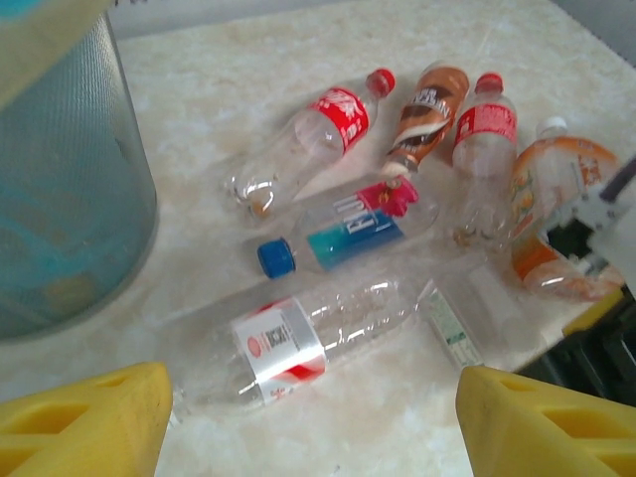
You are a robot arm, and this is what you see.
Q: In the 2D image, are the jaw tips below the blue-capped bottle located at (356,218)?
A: yes
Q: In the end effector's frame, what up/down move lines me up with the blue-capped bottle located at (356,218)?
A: 53 millimeters down
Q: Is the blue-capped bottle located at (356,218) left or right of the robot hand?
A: right
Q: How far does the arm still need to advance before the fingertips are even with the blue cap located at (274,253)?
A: 209 millimeters
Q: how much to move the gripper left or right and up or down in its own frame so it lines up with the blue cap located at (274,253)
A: 32 millimeters left, 75 millimeters down
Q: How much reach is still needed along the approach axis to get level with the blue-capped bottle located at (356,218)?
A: 232 millimeters
